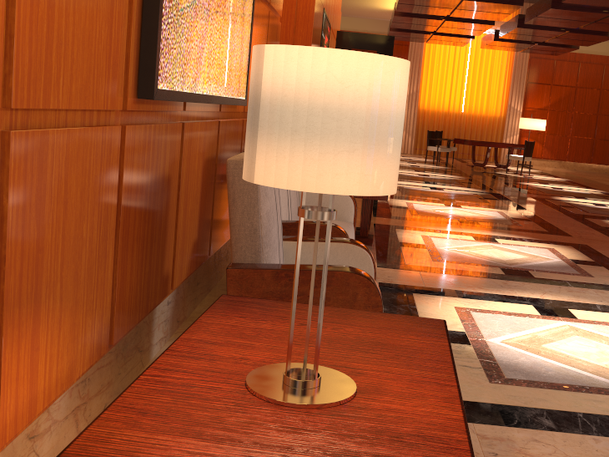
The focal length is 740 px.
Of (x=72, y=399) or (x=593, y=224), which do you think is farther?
(x=593, y=224)

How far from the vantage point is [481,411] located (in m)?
3.01

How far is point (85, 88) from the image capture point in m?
2.08

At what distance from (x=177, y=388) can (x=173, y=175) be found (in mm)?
1661

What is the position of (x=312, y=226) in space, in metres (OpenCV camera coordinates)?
(0.04, -0.01, 3.68)

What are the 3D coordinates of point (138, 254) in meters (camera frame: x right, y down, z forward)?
(-0.61, 0.09, 2.77)

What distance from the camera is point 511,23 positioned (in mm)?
16092

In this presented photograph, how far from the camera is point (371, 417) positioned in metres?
1.54

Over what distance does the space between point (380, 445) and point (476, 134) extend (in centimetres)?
2327

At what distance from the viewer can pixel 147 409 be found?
149 centimetres

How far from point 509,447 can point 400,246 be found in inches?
158

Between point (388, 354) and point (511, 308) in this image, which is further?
point (511, 308)

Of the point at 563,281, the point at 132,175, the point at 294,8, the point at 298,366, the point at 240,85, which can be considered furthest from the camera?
the point at 294,8

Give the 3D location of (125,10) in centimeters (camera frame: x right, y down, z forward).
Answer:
(-56, -68, 233)

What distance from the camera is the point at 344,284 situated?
103 inches

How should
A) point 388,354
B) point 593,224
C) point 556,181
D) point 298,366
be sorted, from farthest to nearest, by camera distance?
point 556,181 → point 593,224 → point 388,354 → point 298,366

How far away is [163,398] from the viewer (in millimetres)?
1550

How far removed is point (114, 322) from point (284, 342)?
2.75 ft

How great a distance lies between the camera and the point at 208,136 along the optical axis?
376 centimetres

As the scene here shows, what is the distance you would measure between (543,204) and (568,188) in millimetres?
4306

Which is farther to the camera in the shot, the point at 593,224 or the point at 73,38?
the point at 593,224

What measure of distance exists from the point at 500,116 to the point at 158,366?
23.2 m

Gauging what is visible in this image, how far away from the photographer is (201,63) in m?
3.20
